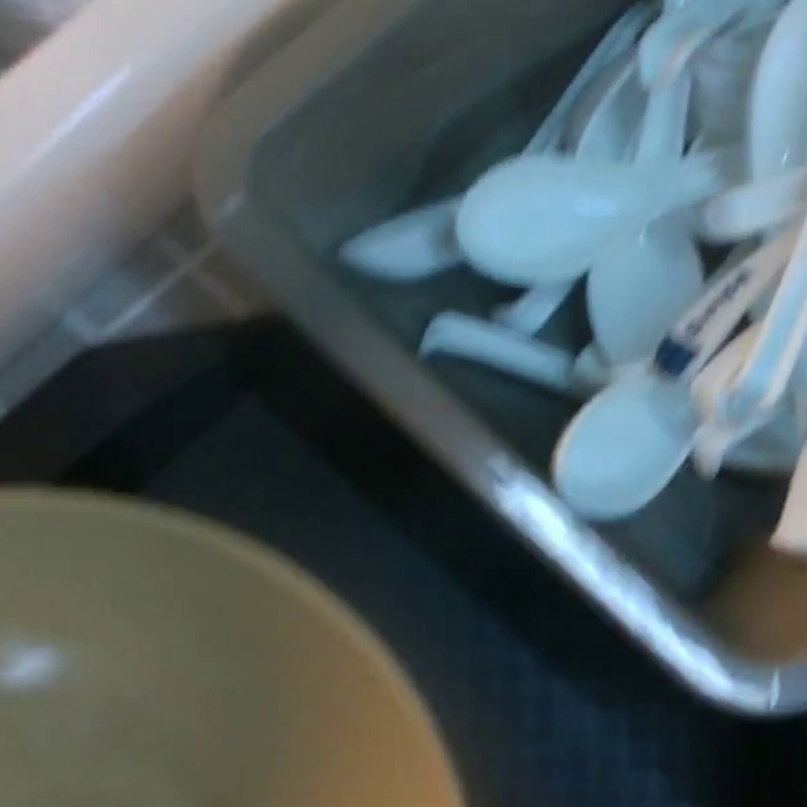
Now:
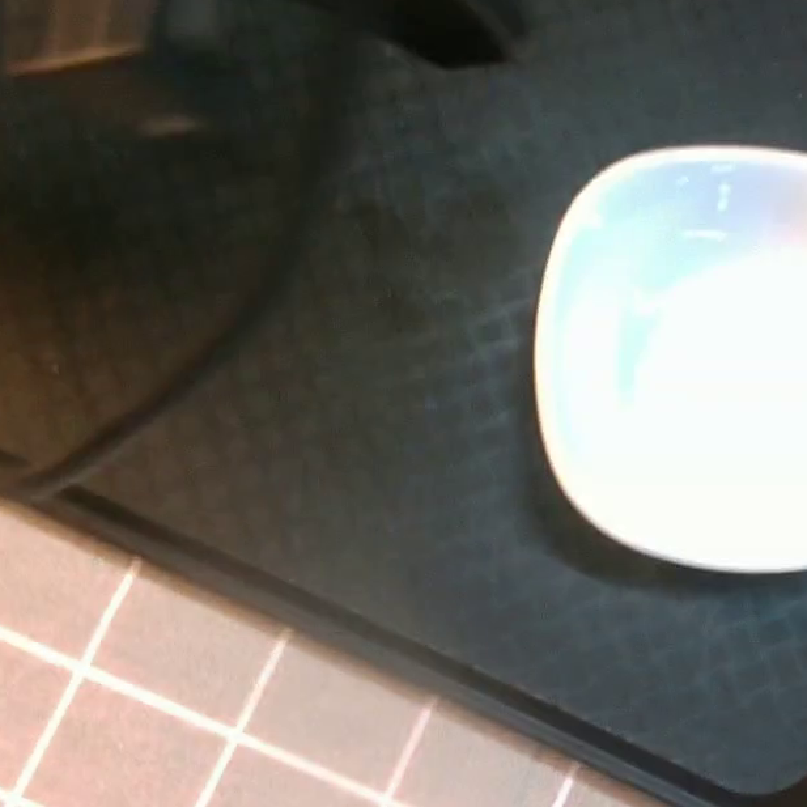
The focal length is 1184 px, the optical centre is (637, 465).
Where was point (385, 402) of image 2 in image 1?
out of view
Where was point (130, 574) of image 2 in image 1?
out of view
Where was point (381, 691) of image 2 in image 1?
out of view
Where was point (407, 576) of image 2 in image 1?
out of view
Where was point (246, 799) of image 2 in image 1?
out of view
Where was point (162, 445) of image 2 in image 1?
out of view
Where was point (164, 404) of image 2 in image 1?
out of view
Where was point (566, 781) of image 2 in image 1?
out of view
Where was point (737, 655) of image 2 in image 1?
out of view
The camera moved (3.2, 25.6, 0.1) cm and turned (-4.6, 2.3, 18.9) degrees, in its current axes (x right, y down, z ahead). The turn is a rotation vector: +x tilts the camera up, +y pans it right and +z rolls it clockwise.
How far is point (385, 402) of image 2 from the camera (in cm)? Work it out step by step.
Same point in image 1: out of view, so can't triangulate
Depth ≈ 36.8 cm
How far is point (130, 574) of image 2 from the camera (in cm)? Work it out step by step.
Same point in image 1: out of view, so can't triangulate
Depth ≈ 35.2 cm
